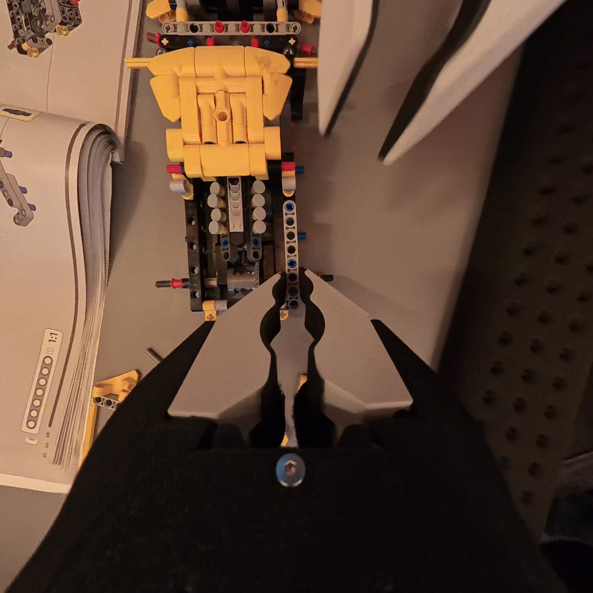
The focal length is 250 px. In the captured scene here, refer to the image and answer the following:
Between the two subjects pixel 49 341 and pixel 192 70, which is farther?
pixel 49 341

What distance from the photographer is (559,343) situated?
17.5cm

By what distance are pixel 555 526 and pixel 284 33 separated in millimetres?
621

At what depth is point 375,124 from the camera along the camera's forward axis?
0.188 metres

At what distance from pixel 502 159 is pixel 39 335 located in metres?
0.368

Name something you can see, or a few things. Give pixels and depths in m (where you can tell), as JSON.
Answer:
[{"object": "long grey beam", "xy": [291, 253], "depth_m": 0.148}, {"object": "pale table", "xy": [369, 224], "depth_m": 0.191}, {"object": "dark perforated mat", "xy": [529, 321], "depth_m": 0.174}, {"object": "lego model", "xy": [231, 179]}, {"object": "open instruction booklet", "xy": [48, 256], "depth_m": 0.171}]

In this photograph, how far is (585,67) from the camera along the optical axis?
169 millimetres

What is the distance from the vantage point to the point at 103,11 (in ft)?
0.587

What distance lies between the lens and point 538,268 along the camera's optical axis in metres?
0.173

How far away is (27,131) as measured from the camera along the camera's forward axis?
149mm

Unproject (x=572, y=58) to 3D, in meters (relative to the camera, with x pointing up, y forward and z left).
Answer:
(0.162, 0.169, -0.188)

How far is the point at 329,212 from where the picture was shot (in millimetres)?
190

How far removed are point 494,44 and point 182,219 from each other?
0.185 meters

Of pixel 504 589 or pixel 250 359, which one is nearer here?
pixel 504 589

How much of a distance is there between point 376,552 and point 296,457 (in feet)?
0.063

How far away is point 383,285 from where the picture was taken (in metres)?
0.193

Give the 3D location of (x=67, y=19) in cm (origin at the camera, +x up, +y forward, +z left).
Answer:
(19.8, 17.8, 16.4)

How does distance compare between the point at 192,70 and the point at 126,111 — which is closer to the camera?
the point at 192,70
